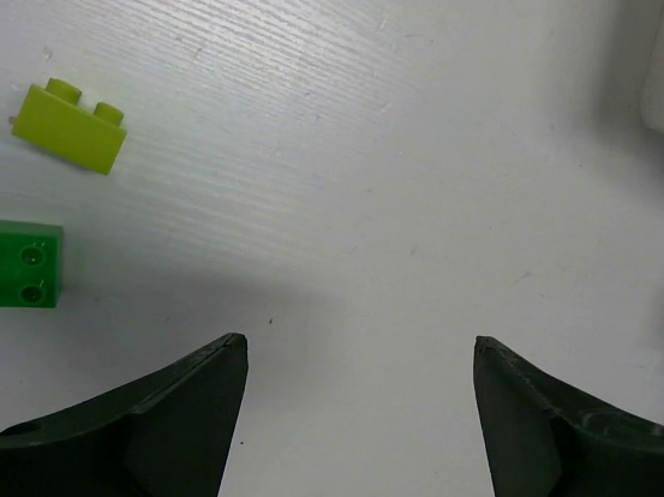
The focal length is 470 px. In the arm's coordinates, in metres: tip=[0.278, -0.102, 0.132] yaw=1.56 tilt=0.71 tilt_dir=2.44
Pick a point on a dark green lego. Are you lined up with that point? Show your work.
Dark green lego: at (30, 246)
Going straight down, the gripper lands at: (258, 255)
Error right in the picture ≈ -0.094 m
Error up in the picture ≈ 0.021 m
Picture right, in the arm's axes = (cos(yaw), sin(yaw)) = (cos(1.56), sin(1.56)) = (0.011, 1.000)
Picture up, in the arm's axes = (-sin(yaw), cos(yaw)) = (-1.000, 0.011)
Move = error right × picture right + error up × picture up = -0.094 × (0.011, 1.000) + 0.021 × (-1.000, 0.011) = (-0.022, -0.094) m
Target = tip + move = (0.278, -0.102) + (-0.022, -0.094) = (0.256, -0.196) m
Distance to move = √((-0.022)² + (-0.094)²) = 0.097 m
Lined up (within 0.02 m)? 0.097 ≥ 0.02, so no
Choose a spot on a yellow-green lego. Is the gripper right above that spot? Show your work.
Yellow-green lego: at (84, 137)
Going straight down, the gripper lands at: (258, 255)
Error right in the picture ≈ -0.067 m
Error up in the picture ≈ 0.061 m
Picture right, in the arm's axes = (cos(yaw), sin(yaw)) = (cos(1.56), sin(1.56)) = (0.011, 1.000)
Picture up, in the arm's axes = (-sin(yaw), cos(yaw)) = (-1.000, 0.011)
Move = error right × picture right + error up × picture up = -0.067 × (0.011, 1.000) + 0.061 × (-1.000, 0.011) = (-0.062, -0.066) m
Target = tip + move = (0.278, -0.102) + (-0.062, -0.066) = (0.216, -0.168) m
Distance to move = √((-0.062)² + (-0.066)²) = 0.091 m
Lined up (within 0.02 m)? 0.091 ≥ 0.02, so no
